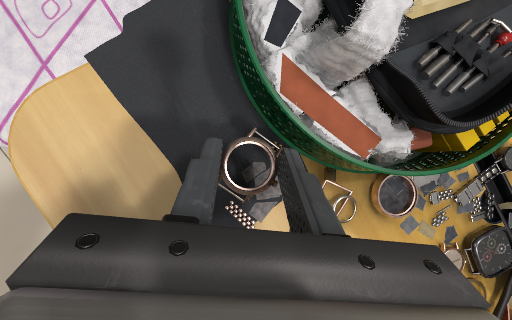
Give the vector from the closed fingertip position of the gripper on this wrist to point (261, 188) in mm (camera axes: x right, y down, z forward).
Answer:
(7, 21, -2)

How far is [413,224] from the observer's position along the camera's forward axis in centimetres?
22.3

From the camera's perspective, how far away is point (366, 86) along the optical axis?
15.5 centimetres

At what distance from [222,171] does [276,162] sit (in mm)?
36

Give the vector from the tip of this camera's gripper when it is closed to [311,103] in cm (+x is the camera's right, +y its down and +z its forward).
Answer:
(4.1, -3.5, 0.1)

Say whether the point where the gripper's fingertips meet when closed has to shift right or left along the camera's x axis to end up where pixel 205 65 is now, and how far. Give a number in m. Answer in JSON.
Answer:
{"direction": "left", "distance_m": 0.040}

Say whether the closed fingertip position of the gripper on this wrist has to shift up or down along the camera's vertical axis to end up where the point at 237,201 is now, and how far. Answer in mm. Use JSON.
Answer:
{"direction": "down", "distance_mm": 39}

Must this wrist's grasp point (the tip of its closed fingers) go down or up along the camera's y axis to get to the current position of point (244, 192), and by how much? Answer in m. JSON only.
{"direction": "down", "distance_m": 0.024}

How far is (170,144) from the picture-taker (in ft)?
0.627

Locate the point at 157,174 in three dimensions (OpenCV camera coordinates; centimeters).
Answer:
(-8.2, 1.2, 19.0)

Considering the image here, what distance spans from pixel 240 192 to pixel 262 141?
0.036m

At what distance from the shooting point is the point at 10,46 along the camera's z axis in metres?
0.339

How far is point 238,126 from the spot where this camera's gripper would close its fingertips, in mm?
55

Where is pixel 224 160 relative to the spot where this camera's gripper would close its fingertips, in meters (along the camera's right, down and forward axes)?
(-0.017, 0.003, -0.005)

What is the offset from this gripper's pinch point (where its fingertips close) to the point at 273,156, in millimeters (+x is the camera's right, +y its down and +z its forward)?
(15, 0, -1)

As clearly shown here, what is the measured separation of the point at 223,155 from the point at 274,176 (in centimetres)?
3.6

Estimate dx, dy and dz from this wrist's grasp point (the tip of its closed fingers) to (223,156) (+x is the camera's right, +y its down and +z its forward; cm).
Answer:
(-1.8, 0.0, -0.5)

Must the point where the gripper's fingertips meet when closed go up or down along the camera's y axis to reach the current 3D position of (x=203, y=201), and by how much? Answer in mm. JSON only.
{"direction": "down", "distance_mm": 19}

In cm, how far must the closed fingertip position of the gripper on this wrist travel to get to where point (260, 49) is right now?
7.3

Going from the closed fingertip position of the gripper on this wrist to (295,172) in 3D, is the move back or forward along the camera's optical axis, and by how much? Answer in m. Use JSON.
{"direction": "back", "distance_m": 0.028}
